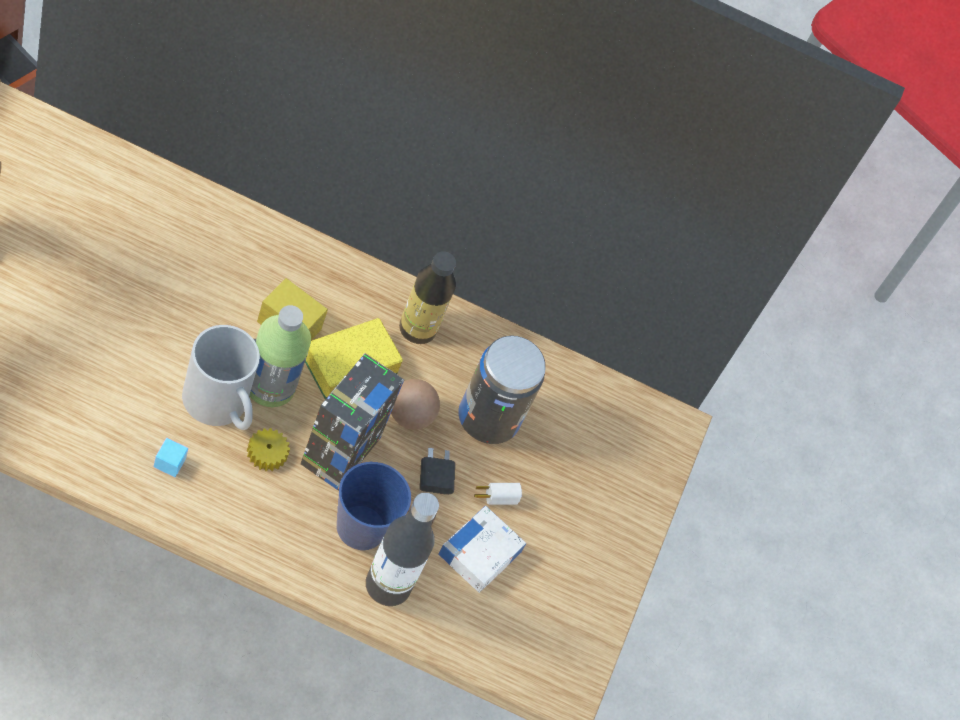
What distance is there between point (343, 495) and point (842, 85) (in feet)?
2.638

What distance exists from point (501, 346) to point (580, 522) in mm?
264

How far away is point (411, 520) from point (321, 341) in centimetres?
38.0

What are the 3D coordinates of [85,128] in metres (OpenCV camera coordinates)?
(-0.543, -0.318, 2.994)

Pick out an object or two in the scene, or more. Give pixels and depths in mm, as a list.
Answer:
- bottle (280, 357): 2737 mm
- cube (170, 457): 2738 mm

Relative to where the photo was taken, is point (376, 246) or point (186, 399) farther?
point (376, 246)

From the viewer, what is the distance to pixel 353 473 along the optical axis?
272.5 cm

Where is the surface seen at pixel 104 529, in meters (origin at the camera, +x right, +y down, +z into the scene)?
(-0.630, 0.285, 3.655)

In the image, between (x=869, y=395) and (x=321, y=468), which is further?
(x=869, y=395)

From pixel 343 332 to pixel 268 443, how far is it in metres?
0.190

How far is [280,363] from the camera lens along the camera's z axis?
2746 mm

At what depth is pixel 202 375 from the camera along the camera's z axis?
8.915 feet

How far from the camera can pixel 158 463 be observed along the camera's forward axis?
9.011 ft

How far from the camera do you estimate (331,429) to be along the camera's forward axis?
2.703 meters

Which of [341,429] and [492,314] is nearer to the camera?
[341,429]

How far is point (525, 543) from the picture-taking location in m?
2.795

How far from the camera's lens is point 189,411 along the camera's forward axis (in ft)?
9.204

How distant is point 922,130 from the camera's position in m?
3.923
